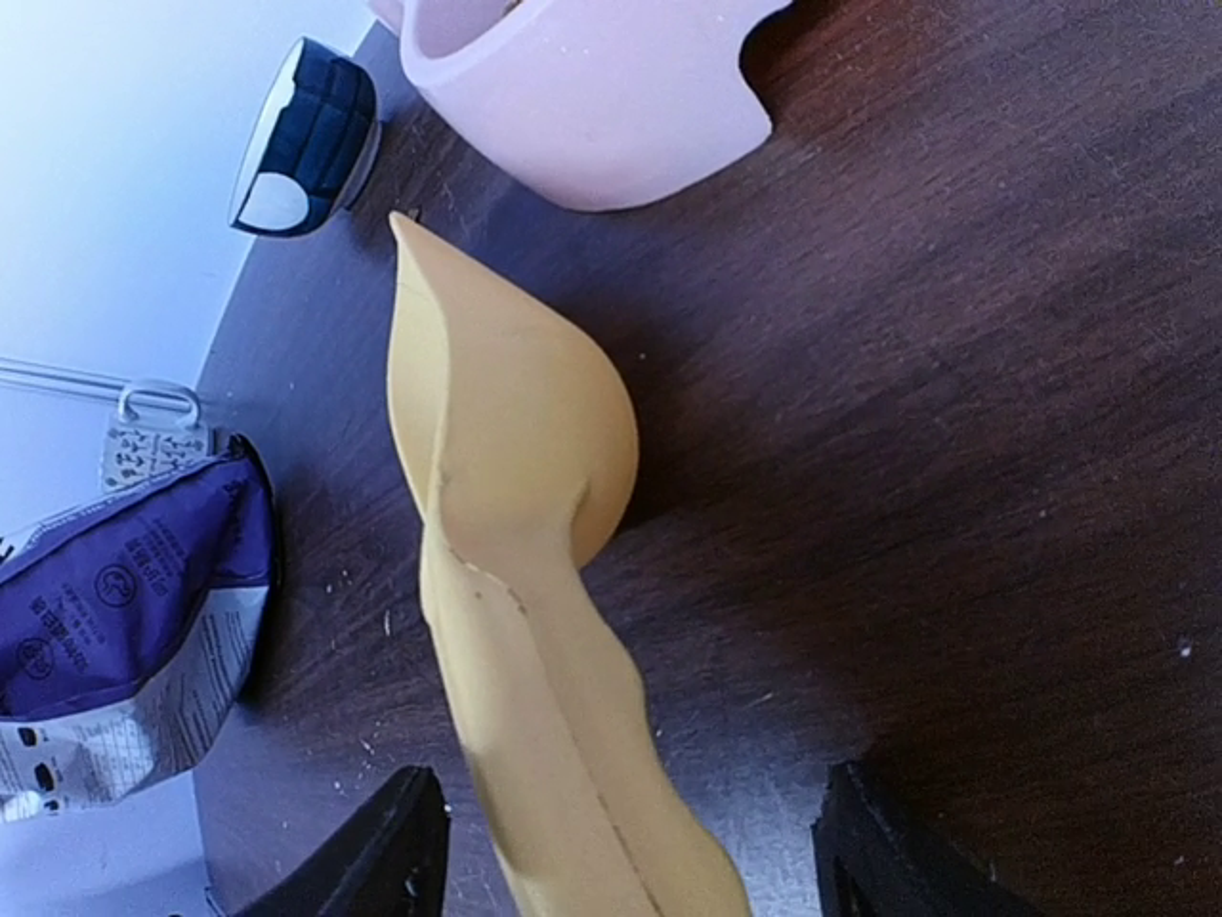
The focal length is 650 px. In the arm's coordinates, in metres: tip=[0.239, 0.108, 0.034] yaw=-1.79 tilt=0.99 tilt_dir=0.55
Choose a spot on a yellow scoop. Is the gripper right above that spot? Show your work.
Yellow scoop: at (510, 409)
Going straight down, the gripper lands at: (732, 770)
Gap right in the image ≈ -0.007 m
Gap up in the image ≈ 0.062 m
Image right, in the arm's axes = (cos(yaw), sin(yaw)) = (cos(-1.79), sin(-1.79)) = (-0.217, -0.976)
Image up, in the arm's axes = (-sin(yaw), cos(yaw)) = (0.976, -0.217)
Move = gap right × image right + gap up × image up = -0.007 × (-0.217, -0.976) + 0.062 × (0.976, -0.217) = (0.062, -0.007) m
New position = tip + move = (0.239, 0.108) + (0.062, -0.007) = (0.301, 0.101) m
Distance to move = √(0.062² + (-0.007)²) = 0.062 m
Lined up (within 0.02 m)? 0.062 ≥ 0.02, so no
